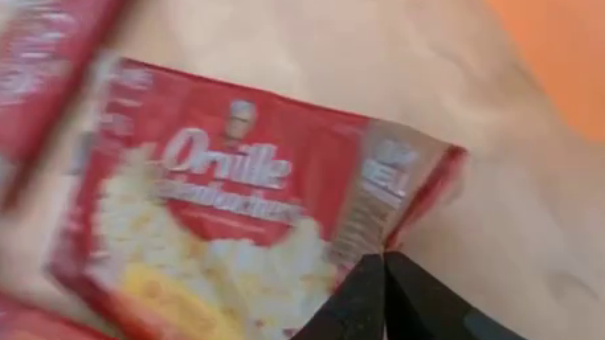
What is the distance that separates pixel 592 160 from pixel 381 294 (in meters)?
0.117

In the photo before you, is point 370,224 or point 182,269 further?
point 182,269

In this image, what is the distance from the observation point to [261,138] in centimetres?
14.8

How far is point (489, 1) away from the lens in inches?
7.04

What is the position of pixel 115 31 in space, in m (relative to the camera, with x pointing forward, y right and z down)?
(0.237, -0.098, -0.073)

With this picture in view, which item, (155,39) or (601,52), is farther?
(155,39)

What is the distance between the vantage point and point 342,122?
0.453 feet

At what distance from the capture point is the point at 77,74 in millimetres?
231

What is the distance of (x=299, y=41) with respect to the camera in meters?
0.204

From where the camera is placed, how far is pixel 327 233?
0.435ft

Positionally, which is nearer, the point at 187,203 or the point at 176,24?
the point at 187,203

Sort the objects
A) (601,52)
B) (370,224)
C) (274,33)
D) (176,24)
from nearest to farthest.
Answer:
(370,224) → (601,52) → (274,33) → (176,24)

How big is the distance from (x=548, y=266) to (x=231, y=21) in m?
0.180

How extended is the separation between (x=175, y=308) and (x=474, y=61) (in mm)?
150

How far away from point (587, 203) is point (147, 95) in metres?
0.167

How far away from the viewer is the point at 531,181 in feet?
0.498

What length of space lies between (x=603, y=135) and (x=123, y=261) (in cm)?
17.9

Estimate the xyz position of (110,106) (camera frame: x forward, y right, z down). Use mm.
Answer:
(174, -74, -24)

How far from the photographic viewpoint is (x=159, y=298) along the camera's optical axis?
0.151 metres

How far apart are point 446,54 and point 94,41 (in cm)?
17.7

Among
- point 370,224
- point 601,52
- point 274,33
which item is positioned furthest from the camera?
point 274,33

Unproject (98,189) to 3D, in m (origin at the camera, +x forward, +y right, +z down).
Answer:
(0.167, -0.076, 0.008)

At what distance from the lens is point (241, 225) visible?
144 millimetres
